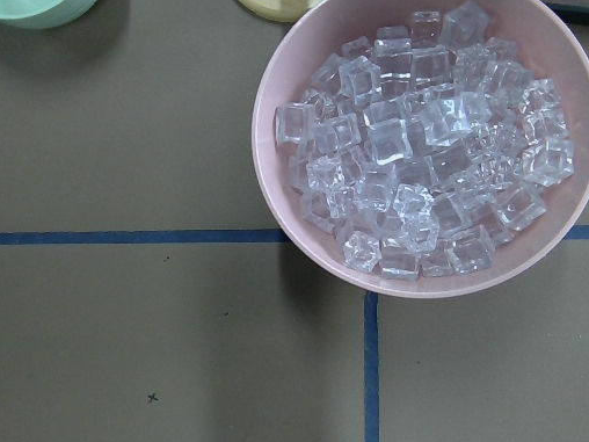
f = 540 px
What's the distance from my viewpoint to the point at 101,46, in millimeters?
462 mm
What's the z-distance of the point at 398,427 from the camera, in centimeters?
38.4 cm
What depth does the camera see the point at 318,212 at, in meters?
0.363 m
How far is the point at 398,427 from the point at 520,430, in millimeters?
85 mm
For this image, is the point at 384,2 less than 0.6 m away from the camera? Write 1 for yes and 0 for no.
1
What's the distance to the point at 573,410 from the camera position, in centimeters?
37.2 cm
